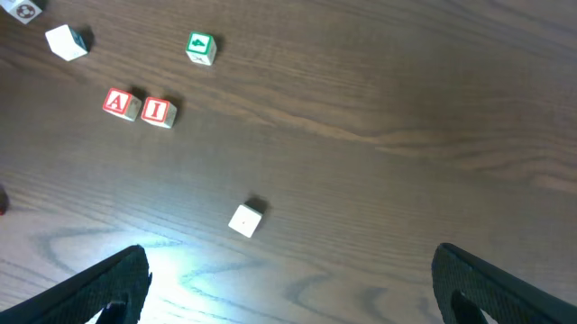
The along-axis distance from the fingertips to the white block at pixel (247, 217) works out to 22.6cm.
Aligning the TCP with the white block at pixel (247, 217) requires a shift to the left.
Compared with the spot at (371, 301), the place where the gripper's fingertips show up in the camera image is higher.
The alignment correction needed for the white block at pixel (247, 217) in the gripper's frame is 4.8cm left and 14.2cm down.
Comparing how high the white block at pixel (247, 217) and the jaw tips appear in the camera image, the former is higher.
